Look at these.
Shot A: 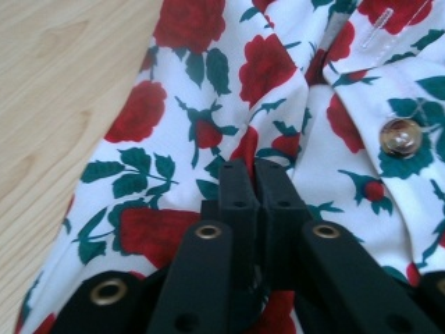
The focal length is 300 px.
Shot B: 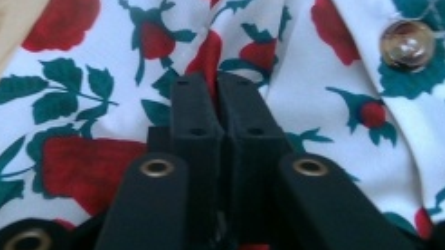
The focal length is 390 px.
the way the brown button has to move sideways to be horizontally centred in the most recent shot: left.
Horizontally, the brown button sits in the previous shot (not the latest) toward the right.
